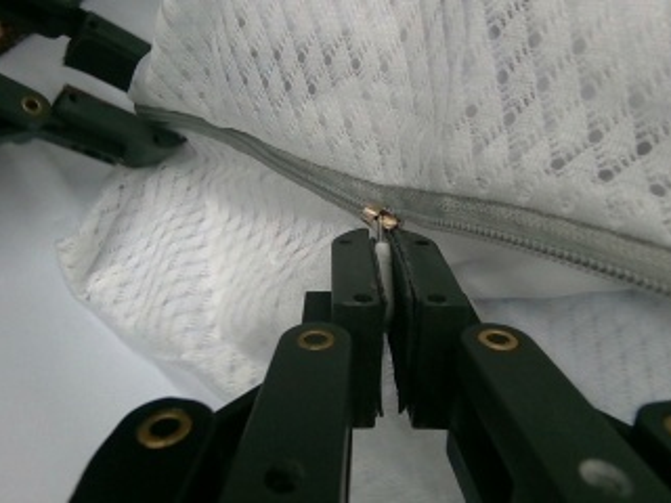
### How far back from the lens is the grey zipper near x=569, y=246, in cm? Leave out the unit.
9.4

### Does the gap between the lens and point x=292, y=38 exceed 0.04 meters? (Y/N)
Y

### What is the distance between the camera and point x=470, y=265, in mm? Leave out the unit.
120

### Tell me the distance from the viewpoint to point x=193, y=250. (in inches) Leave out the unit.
6.1

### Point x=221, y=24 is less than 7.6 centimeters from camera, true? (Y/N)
N

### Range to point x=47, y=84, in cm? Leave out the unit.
20.1

